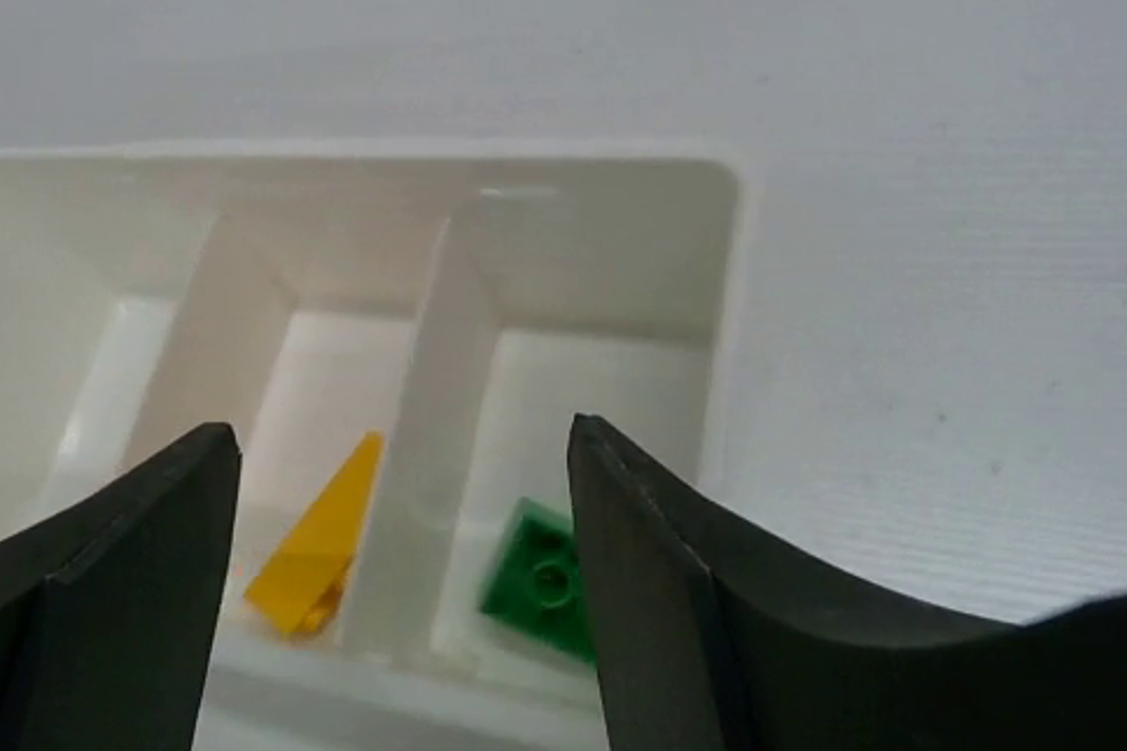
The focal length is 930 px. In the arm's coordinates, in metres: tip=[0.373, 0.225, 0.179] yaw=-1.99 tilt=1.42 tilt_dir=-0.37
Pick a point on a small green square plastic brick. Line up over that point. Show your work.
Small green square plastic brick: at (535, 595)
Where the gripper would land: (599, 635)
Error right in the picture ≈ -0.010 m
Error up in the picture ≈ 0.004 m
Picture right, in the arm's axes = (cos(yaw), sin(yaw)) = (cos(-1.99), sin(-1.99)) = (-0.407, -0.913)
Picture up, in the arm's axes = (-sin(yaw), cos(yaw)) = (0.913, -0.407)
Move = error right × picture right + error up × picture up = -0.010 × (-0.407, -0.913) + 0.004 × (0.913, -0.407) = (0.008, 0.008) m
Target = tip + move = (0.373, 0.225) + (0.008, 0.008) = (0.381, 0.233) m
Length of the move = √(0.008² + 0.008²) = 0.011 m
Already lined up (within 0.02 m)? 0.011 < 0.02, so yes
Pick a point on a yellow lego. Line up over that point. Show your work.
Yellow lego: at (297, 588)
Where the gripper would land: (599, 635)
Error right in the picture ≈ -0.080 m
Error up in the picture ≈ 0.013 m
Picture right, in the arm's axes = (cos(yaw), sin(yaw)) = (cos(-1.99), sin(-1.99)) = (-0.407, -0.913)
Picture up, in the arm's axes = (-sin(yaw), cos(yaw)) = (0.913, -0.407)
Move = error right × picture right + error up × picture up = -0.080 × (-0.407, -0.913) + 0.013 × (0.913, -0.407) = (0.044, 0.068) m
Target = tip + move = (0.373, 0.225) + (0.044, 0.068) = (0.417, 0.293) m
Length of the move = √(0.044² + 0.068²) = 0.081 m
Already lined up (within 0.02 m)? 0.081 ≥ 0.02, so no
